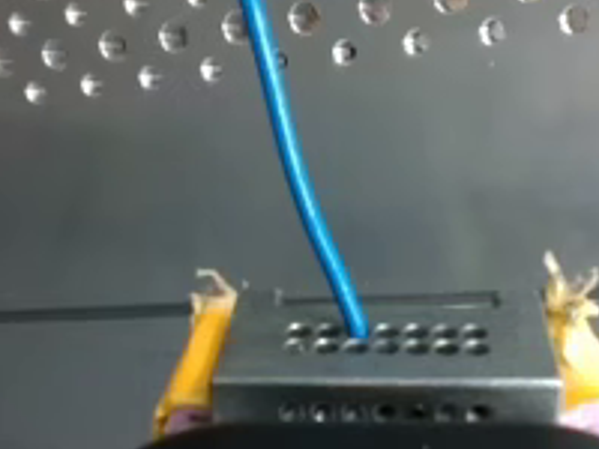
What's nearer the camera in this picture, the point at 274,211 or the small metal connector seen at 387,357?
small metal connector seen at 387,357
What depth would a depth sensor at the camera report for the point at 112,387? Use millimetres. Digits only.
299
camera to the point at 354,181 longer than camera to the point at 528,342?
yes
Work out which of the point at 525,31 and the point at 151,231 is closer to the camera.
point at 525,31
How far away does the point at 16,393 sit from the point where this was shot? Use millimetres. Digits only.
316
